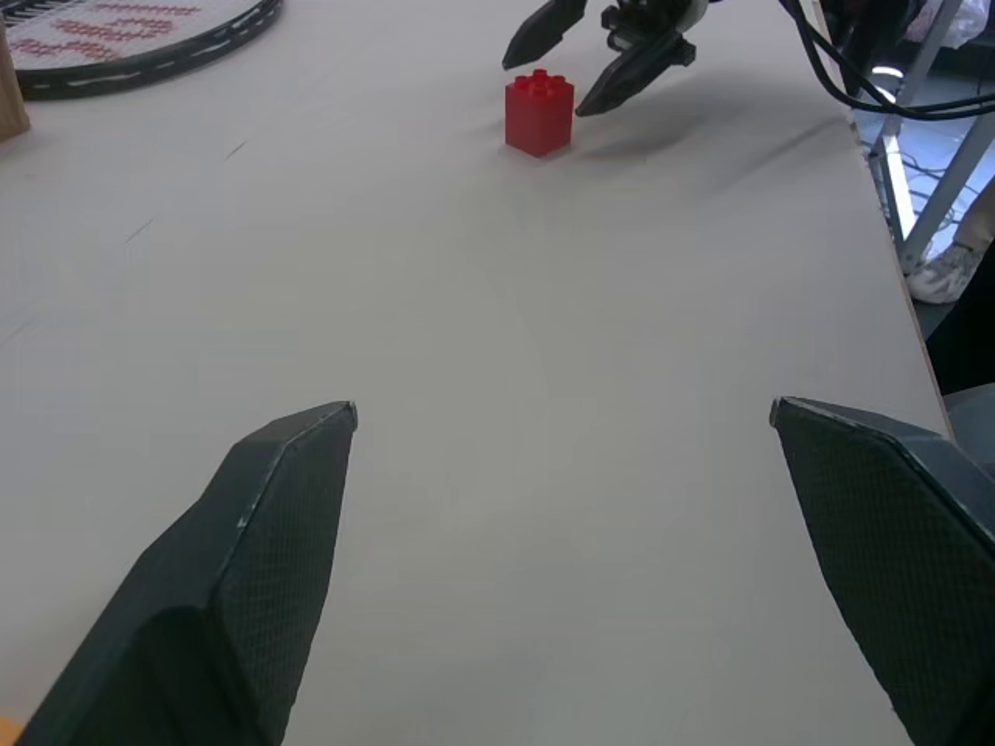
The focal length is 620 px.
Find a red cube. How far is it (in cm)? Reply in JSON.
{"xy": [540, 97], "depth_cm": 33.9}
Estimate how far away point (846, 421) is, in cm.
8.2
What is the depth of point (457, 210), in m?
0.319
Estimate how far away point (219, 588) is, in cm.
5.6
